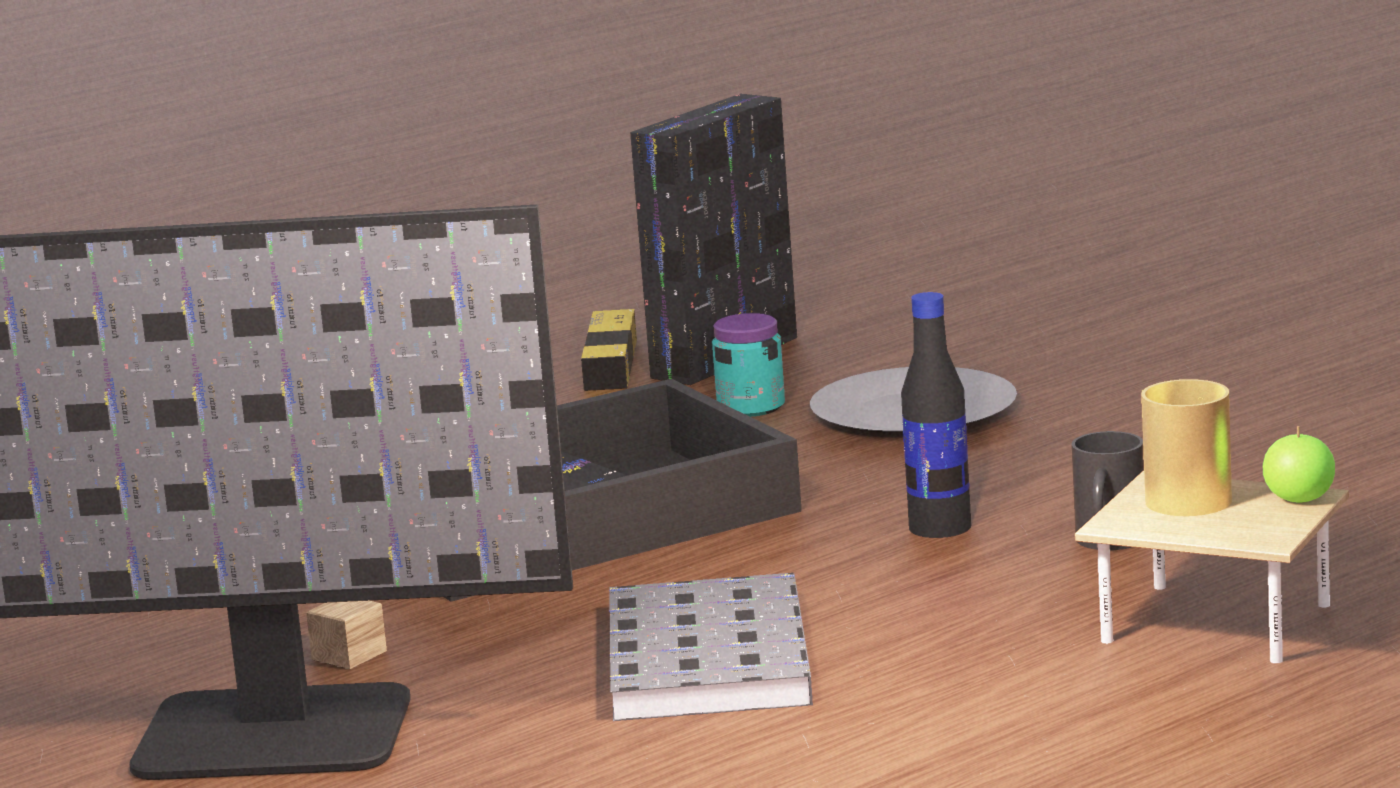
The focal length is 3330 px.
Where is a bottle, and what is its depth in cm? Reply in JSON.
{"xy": [934, 429], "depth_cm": 314.2}
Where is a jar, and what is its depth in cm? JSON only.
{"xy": [748, 363], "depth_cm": 354.9}
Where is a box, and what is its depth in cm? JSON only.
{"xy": [712, 228], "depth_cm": 368.8}
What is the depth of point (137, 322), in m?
2.73
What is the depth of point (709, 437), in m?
3.39
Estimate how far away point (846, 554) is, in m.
3.15
